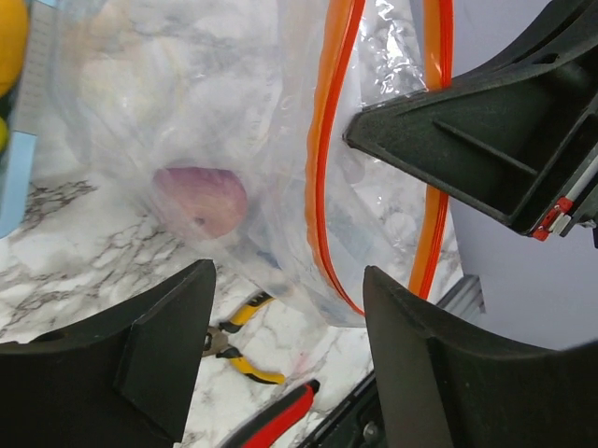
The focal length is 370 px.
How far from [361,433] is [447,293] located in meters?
0.310

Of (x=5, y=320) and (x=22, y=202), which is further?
(x=5, y=320)

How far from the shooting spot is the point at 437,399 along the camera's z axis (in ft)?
0.223

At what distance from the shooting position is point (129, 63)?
325 mm

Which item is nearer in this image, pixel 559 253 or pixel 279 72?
pixel 279 72

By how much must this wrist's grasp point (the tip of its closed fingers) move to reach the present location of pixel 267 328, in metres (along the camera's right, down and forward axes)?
(-0.033, 0.098, 0.279)

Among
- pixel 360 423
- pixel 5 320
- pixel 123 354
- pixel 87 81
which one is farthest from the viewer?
pixel 360 423

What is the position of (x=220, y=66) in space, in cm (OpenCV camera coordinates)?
(-8.5, -17.0, 38.3)

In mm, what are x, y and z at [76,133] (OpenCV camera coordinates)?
(-186, -78, 299)

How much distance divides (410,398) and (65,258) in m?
0.305

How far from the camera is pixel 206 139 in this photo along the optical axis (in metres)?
0.374

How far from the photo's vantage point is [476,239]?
0.723 meters

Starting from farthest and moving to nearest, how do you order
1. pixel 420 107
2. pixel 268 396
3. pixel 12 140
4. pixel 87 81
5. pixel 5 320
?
pixel 268 396 → pixel 87 81 → pixel 5 320 → pixel 12 140 → pixel 420 107

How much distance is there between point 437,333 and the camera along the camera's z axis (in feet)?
0.256

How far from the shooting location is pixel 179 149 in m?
0.356

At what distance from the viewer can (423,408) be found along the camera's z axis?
0.076 metres

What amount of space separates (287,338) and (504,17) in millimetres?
561

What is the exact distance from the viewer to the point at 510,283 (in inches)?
28.06

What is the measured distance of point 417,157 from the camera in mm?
155

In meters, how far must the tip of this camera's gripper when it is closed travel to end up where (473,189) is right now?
0.091

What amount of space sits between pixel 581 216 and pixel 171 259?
0.318 meters

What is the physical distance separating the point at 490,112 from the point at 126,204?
295 mm

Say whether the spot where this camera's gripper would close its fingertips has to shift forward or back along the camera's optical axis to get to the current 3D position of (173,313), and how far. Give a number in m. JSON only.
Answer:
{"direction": "back", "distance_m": 0.048}

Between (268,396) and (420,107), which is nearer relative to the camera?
(420,107)

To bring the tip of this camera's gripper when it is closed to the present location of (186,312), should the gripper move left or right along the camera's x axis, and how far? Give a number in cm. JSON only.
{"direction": "left", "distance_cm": 2.9}

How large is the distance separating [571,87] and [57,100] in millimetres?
341

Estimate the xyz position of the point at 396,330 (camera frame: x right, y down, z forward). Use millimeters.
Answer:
(25, 27, 97)
